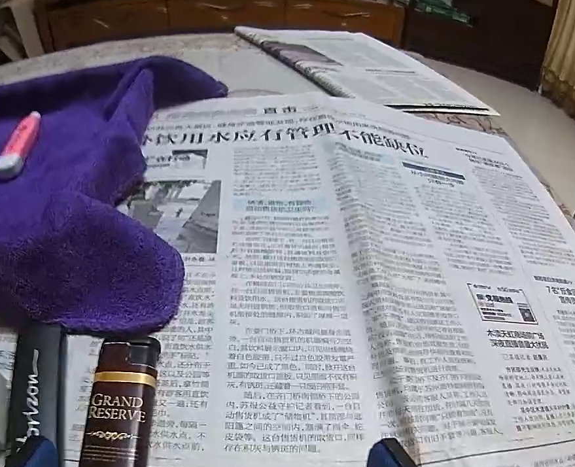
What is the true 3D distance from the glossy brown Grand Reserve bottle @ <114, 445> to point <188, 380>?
about 4 centimeters
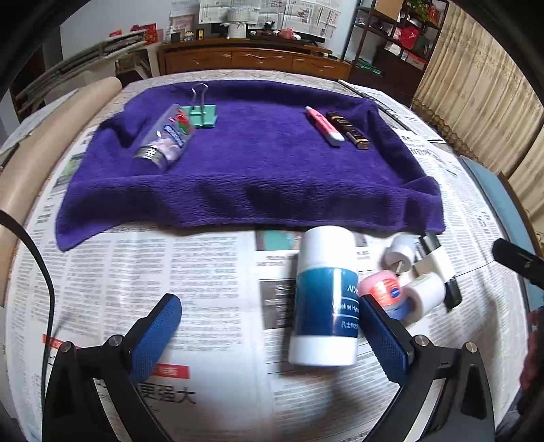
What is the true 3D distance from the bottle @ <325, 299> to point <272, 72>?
about 49 centimeters
